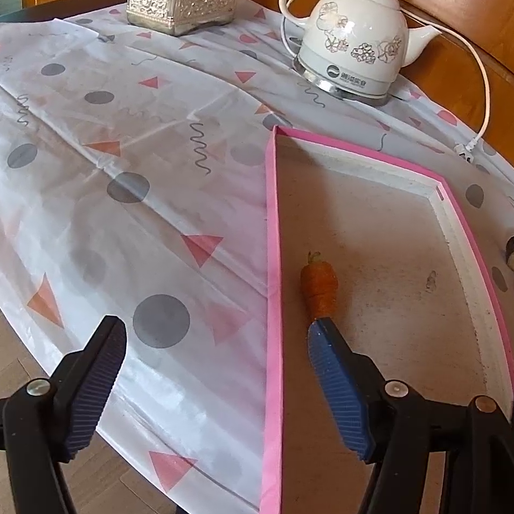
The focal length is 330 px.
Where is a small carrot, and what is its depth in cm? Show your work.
Position in the image: (319, 282)
Endpoints: (301, 289), (338, 280)
Size in pixels = sqrt((338 - 301)^2 + (289 - 280)^2) = 38 px
Real size: about 2.2 cm
Depth = focal length * real size / size in pixels = 330 * 2.2 / 38 = 19.1 cm
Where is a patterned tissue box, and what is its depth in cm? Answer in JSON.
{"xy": [175, 0], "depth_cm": 40.1}
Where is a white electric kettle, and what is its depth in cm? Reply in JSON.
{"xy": [358, 41], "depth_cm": 34.1}
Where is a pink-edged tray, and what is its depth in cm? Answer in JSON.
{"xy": [417, 301], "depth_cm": 20.7}
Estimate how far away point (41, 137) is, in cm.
24.8
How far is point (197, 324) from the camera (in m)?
0.176
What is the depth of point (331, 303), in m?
0.179
